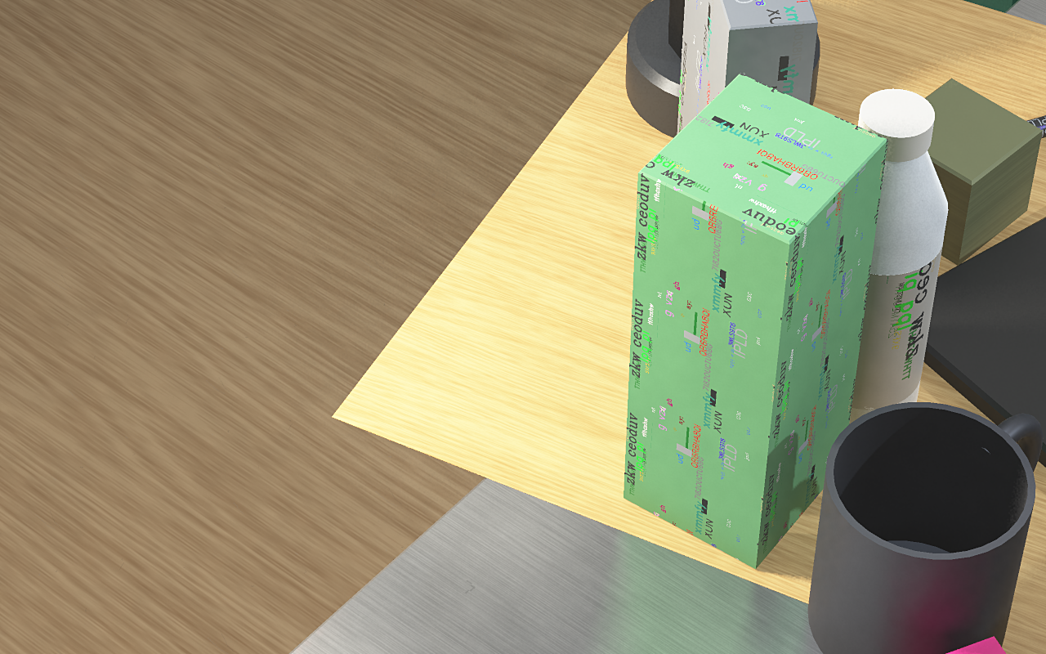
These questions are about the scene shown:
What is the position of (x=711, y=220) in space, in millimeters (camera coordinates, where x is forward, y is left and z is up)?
(957, -70, 40)

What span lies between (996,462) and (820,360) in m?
0.080

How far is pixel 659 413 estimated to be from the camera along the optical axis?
1048mm

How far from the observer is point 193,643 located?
207.0 cm

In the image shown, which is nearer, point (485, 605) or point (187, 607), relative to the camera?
point (485, 605)

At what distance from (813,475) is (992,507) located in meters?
0.083

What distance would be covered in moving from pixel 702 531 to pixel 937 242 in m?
0.156

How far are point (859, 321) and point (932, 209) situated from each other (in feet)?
0.181

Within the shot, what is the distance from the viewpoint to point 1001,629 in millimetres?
1024

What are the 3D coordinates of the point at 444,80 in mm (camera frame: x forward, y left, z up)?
(2564, 79, 247)

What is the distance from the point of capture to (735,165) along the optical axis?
0.967 metres

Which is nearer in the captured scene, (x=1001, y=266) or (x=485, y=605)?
(x=485, y=605)

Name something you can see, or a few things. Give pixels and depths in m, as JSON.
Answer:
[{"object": "box", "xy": [748, 313], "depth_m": 0.976}]

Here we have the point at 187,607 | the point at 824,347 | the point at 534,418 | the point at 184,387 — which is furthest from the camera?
the point at 184,387

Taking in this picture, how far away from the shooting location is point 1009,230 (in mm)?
1219

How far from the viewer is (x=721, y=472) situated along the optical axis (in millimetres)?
1046

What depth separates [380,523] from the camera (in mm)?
2159

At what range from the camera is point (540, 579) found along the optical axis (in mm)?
1070
